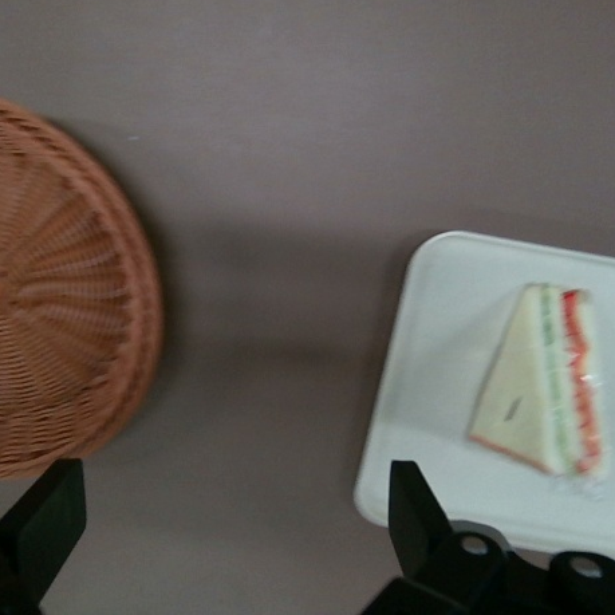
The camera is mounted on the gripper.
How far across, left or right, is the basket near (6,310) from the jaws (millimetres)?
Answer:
Left: 208 millimetres
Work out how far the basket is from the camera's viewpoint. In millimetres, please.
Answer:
~419 millimetres
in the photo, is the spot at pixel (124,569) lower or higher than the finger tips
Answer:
Lower
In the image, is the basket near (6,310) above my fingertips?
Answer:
Yes
